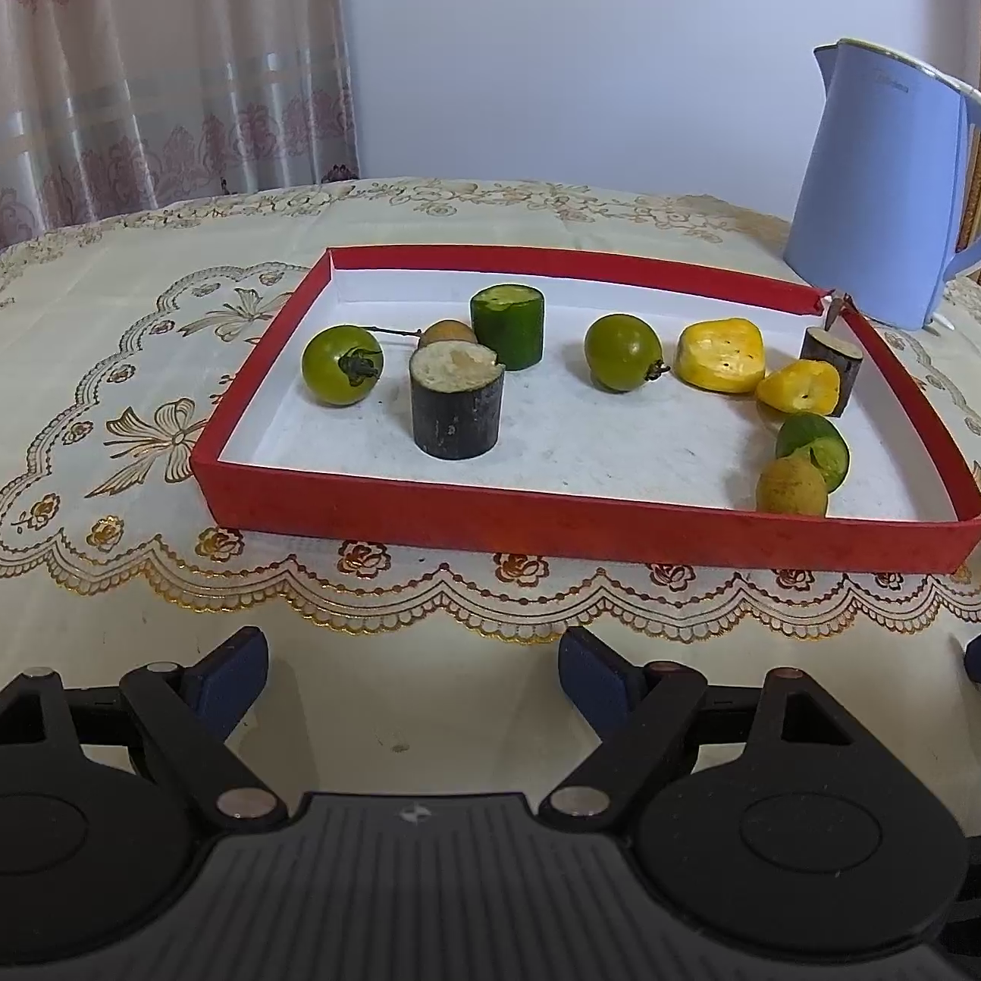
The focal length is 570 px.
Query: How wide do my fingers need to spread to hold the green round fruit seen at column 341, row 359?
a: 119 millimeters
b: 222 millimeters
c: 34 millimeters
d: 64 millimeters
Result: c
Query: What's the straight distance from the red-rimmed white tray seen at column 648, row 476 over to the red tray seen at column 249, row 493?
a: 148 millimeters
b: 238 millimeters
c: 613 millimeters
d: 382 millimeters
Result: a
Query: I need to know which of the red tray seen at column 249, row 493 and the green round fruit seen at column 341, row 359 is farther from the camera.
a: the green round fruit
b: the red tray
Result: a
